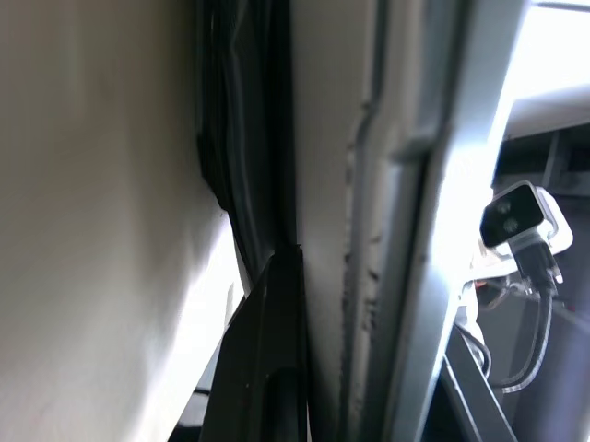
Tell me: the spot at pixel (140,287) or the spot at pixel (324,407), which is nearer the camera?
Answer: the spot at pixel (324,407)
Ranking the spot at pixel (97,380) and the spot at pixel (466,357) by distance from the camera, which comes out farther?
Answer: the spot at pixel (97,380)
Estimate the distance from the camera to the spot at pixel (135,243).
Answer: 0.087 m
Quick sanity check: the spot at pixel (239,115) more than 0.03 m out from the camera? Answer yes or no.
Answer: yes
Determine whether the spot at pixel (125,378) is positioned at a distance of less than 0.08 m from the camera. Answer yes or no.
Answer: no
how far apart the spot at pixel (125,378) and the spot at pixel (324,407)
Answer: 0.062 m
